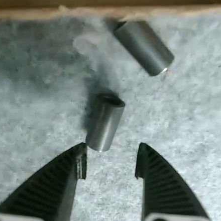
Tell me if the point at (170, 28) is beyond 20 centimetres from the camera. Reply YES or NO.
NO
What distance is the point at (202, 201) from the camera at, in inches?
Roughly 7.3 inches.
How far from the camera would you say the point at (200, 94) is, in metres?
The camera is 0.146 metres from the point at (200, 94).
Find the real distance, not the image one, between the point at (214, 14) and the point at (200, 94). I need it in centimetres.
Close to 4.7 centimetres.
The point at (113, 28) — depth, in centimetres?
Roughly 12.9 centimetres.
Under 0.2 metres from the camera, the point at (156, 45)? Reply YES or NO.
YES
